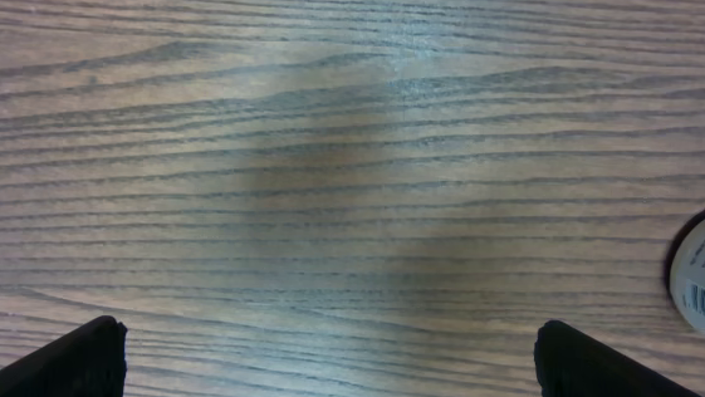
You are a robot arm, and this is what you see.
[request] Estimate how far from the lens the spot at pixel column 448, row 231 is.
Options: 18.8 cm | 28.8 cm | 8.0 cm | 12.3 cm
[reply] 18.8 cm
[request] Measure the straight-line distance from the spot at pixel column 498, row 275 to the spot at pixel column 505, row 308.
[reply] 1.7 cm
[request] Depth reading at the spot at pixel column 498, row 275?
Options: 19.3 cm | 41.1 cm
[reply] 19.3 cm
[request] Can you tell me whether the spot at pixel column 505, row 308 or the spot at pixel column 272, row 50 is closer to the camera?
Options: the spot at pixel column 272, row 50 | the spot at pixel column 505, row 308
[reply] the spot at pixel column 272, row 50
